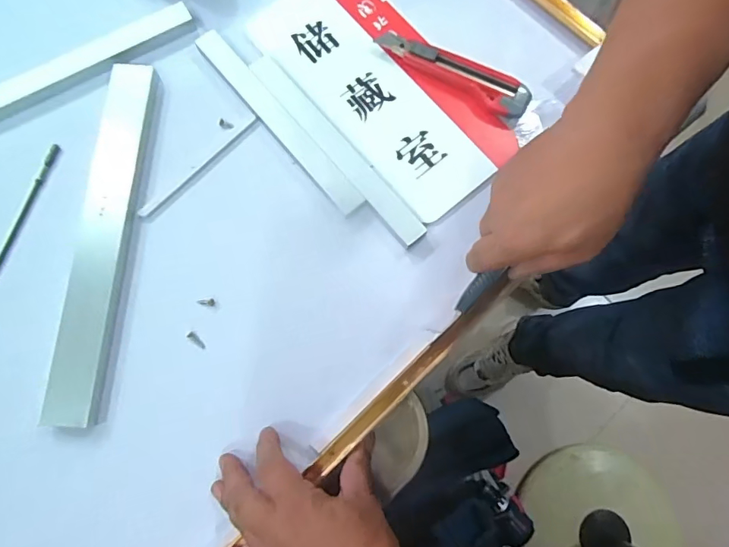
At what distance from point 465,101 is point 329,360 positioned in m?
0.293

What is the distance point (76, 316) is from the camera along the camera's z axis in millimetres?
416

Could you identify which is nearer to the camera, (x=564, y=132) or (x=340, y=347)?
(x=564, y=132)

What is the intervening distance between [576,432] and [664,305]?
2.010ft

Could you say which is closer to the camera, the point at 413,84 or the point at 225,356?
the point at 225,356

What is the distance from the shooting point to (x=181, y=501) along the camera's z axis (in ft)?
1.272

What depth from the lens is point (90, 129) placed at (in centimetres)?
46.0

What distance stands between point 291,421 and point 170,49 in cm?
40.2

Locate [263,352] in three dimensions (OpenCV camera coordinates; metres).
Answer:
(-0.093, 0.072, 0.414)

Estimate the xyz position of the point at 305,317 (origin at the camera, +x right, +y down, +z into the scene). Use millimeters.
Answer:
(-55, 41, 423)

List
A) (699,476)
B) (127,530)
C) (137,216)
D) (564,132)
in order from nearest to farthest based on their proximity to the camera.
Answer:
(564,132) < (127,530) < (137,216) < (699,476)

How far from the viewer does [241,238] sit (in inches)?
17.26

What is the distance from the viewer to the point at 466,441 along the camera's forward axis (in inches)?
32.23

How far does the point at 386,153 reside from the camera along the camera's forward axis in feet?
1.484

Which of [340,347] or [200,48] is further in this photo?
[200,48]

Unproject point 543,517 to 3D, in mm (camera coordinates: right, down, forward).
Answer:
(427, 584, 1079)

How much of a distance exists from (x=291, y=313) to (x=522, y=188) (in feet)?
0.762

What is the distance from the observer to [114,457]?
399 mm

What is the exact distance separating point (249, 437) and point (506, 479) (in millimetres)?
878

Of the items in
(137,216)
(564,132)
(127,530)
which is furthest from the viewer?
(137,216)

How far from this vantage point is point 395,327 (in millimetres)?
417

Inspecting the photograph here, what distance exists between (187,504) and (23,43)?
0.527 metres

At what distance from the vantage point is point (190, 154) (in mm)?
451
